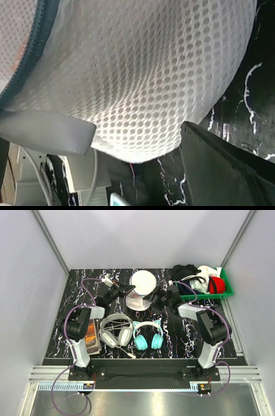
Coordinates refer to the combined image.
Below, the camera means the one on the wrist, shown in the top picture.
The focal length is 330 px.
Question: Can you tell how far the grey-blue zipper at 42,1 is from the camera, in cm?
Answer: 10.0 cm.

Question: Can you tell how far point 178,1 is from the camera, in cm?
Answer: 13.2 cm.

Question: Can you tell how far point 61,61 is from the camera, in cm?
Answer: 11.4 cm.

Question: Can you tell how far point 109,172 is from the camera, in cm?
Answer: 28.9 cm.

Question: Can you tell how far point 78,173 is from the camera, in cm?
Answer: 28.0 cm.

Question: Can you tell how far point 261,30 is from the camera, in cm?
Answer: 18.1 cm.

